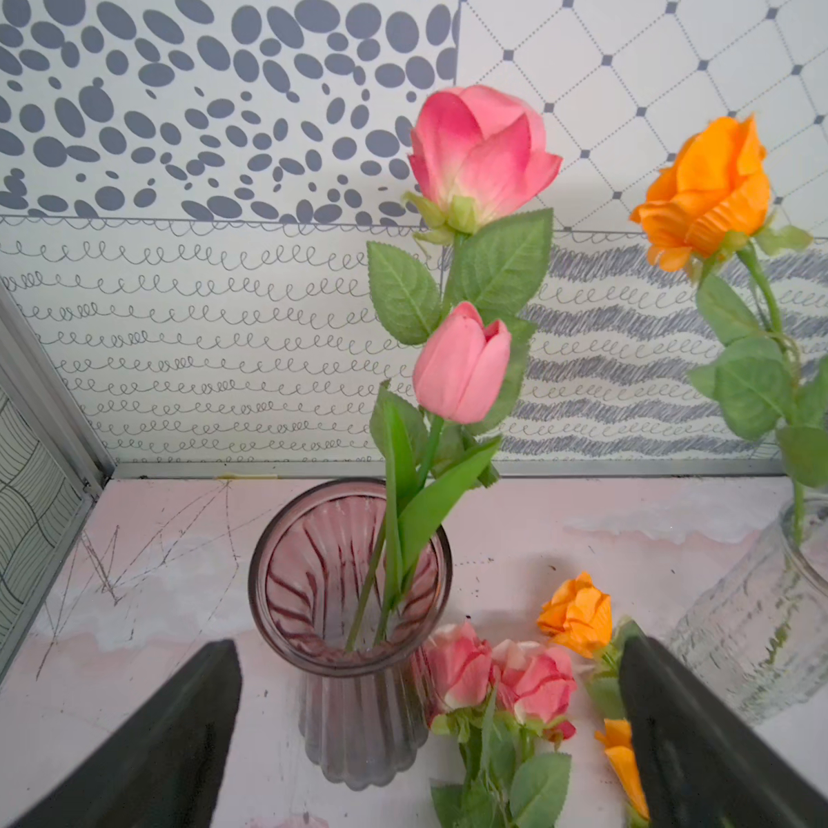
Between the orange tulip at pixel (707, 196) and the pink rose stem at pixel (376, 553), which lies closer to the gripper fingers?
=> The pink rose stem.
Moving forward 20 cm along where it's aimed, does the hand stay short of the pink tulip at pixel (468, 352)? Yes or no?
=> No.
Sideways adjustment for the pink tulip at pixel (468, 352)?
=> Right by 1.6 cm.
